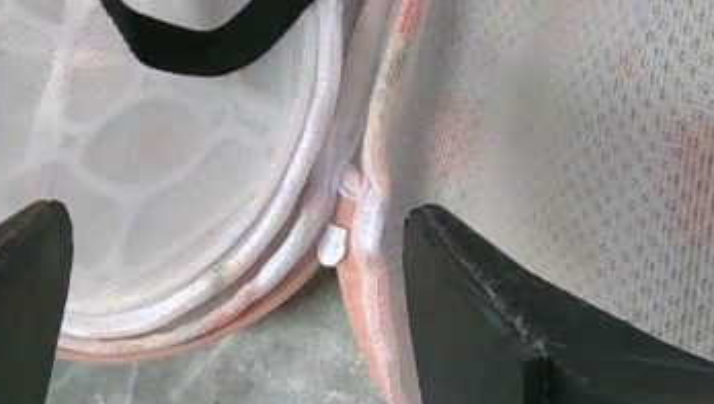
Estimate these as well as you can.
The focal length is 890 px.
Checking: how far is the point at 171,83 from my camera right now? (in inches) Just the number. 10.0
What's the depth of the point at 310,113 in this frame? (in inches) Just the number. 8.5
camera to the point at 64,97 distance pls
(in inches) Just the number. 10.8
